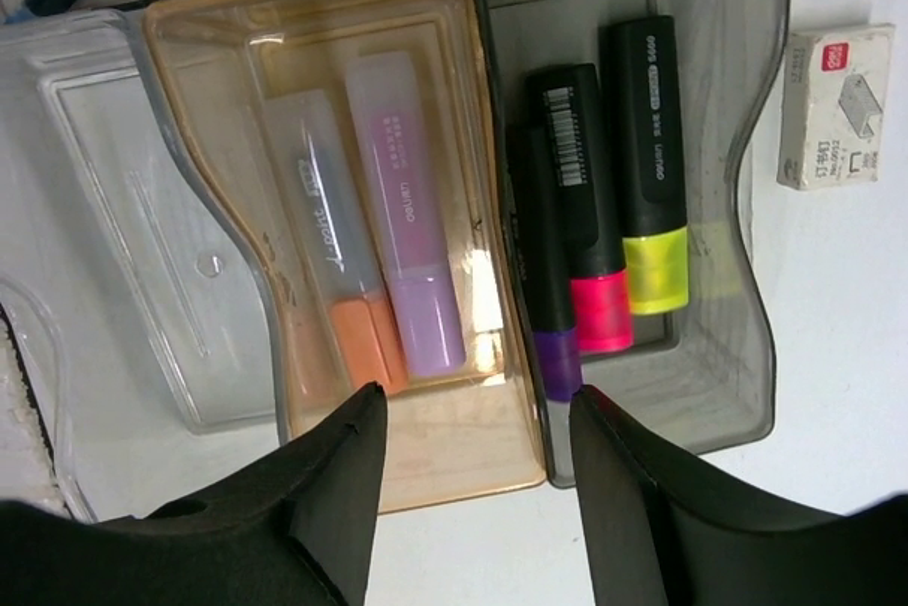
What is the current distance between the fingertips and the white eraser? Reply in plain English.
6.6 in, roughly.
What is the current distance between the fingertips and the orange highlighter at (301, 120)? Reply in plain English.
4.6 in, roughly.
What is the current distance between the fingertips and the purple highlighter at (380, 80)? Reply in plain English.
4.4 in, roughly.
